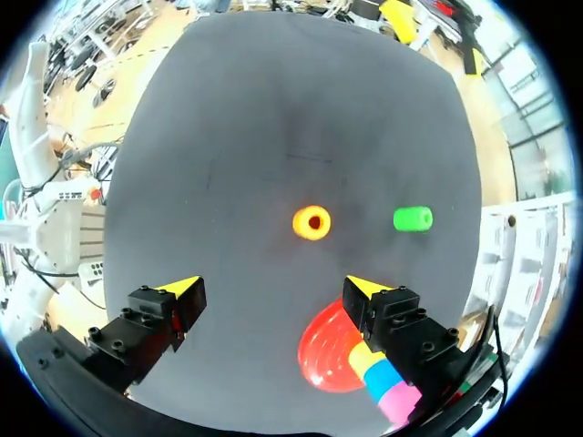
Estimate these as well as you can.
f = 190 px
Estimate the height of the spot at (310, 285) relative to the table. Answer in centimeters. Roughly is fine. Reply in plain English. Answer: Its height is 0 cm.
